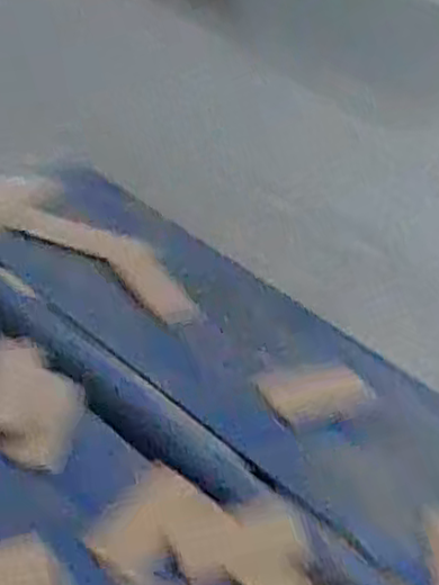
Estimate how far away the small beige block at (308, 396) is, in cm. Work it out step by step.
Edge pixels: (266, 403), (370, 387)
Physical span ~ 8.0 cm
Span in the image = sqrt((370 - 266)**2 + (403 - 387)**2) = 105 px
Focal length ~ 780 px
Distance from the camera = focal length * physical span / span in the image = 780 * 8.0 / 105 = 59.4 cm
